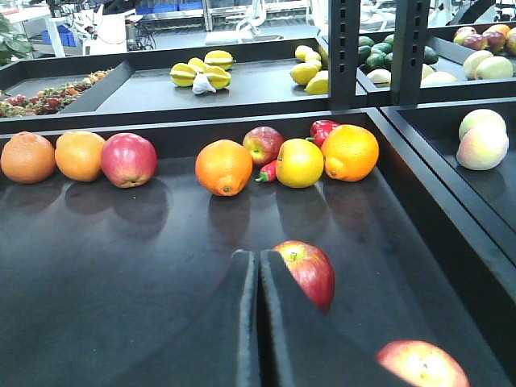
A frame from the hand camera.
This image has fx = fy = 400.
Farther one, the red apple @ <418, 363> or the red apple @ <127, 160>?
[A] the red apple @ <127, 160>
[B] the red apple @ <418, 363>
[A] the red apple @ <127, 160>
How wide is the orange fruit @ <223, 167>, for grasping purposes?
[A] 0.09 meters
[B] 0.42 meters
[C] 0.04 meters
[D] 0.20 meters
[A] 0.09 meters
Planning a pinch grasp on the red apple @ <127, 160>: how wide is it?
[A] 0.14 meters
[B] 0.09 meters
[B] 0.09 meters
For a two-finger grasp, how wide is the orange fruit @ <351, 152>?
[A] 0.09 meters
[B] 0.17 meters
[A] 0.09 meters
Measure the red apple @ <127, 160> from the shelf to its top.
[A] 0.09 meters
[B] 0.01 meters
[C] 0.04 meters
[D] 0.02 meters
[A] 0.09 meters
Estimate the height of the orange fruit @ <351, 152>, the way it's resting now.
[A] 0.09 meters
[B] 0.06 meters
[A] 0.09 meters
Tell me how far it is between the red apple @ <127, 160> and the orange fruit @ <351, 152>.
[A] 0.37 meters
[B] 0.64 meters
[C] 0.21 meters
[A] 0.37 meters
